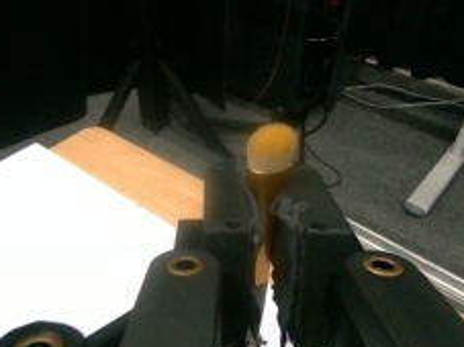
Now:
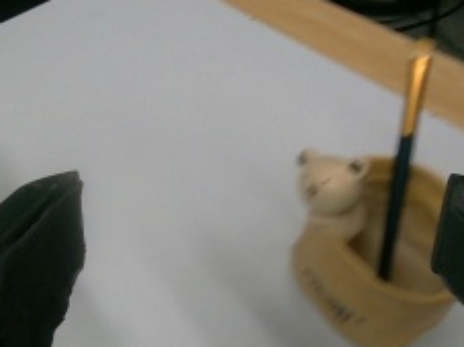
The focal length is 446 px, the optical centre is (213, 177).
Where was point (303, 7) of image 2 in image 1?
[180, 185]
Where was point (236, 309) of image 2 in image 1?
out of view
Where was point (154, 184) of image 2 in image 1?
out of view
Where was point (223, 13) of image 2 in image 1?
[111, 200]
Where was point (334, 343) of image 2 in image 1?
out of view
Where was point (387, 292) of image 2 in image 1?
out of view
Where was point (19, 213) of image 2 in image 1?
on the gripper
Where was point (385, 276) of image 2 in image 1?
out of view
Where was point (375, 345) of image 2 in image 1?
out of view
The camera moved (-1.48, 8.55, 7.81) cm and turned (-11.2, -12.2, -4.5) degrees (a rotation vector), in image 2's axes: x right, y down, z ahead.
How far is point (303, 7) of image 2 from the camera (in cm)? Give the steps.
Match in image 1: (180, 185)
Lens distortion: small
With the camera's turn undone = (180, 185) rotated by (11.2, 12.2, 4.5) degrees = (279, 98)
Shift in y = 98 - 7 = 91 px
Pixels from centre = 98 - 177 = -79 px
Depth = (focal length · move down - pixels from centre · move ahead) / shift = (446 · 8.55 - (-79) · 7.81) / 91 = (3813.3 - (-616.99)) / 91 = 4430.29 / 91 = 48.7 cm
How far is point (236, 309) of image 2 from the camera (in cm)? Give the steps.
Match in image 1: out of view, so can't triangulate
Estimated depth ≈ 25.5 cm
